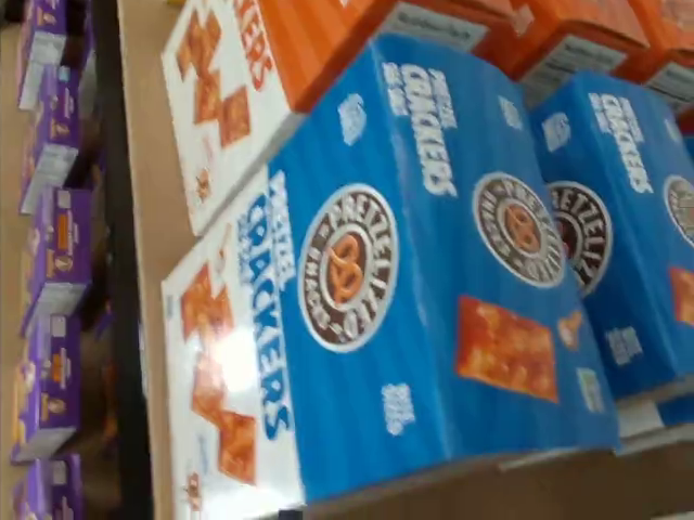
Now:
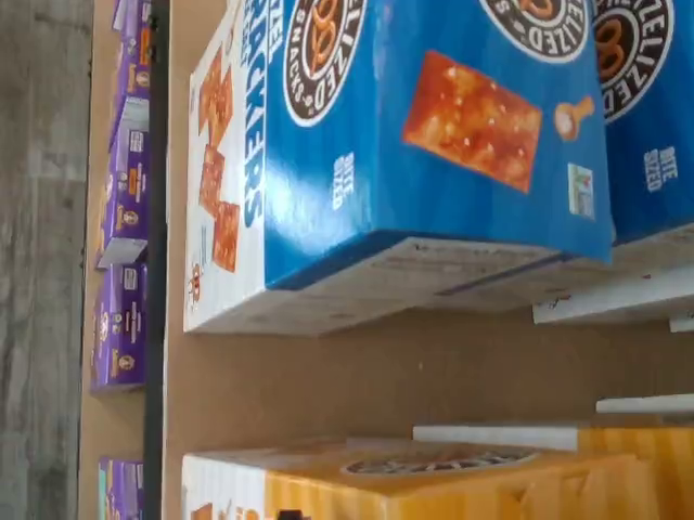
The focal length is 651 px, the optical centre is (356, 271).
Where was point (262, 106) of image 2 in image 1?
[277, 327]
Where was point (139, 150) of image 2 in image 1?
[62, 334]
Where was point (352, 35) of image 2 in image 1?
[384, 280]
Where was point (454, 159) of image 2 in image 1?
[500, 384]
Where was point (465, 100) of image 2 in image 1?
[496, 332]
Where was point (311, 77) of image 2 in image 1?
[337, 308]
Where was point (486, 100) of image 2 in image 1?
[510, 329]
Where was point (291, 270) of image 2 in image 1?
[337, 487]
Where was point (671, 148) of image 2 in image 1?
[631, 328]
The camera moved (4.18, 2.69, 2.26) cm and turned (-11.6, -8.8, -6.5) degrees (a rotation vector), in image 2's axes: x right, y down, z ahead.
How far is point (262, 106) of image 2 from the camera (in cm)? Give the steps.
In image 1: (277, 327)
Lens distortion: small
Without the rotation = (277, 327) rotated by (11.6, 8.8, 6.5) degrees = (379, 191)
Shift in x = 379 - 262 = 117 px
Pixels from centre = 379 - 356 = 23 px
Depth = (focal length · move right - pixels from centre · move ahead) / shift = (651 · 4.18 - 23 · 2.26) / 117 = (2721.18 - 51.98) / 117 = 2669.2 / 117 = 22.8 cm
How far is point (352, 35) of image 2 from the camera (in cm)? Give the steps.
In image 1: (384, 280)
Lens distortion: small
Without the rotation = (384, 280) rotated by (11.6, 8.8, 6.5) degrees = (494, 155)
Shift in x = 494 - 352 = 142 px
Pixels from centre = 494 - 356 = 138 px
Depth = (focal length · move right - pixels from centre · move ahead) / shift = (651 · 4.18 - 138 · 2.26) / 142 = (2721.18 - 311.88) / 142 = 2409.3 / 142 = 17.0 cm
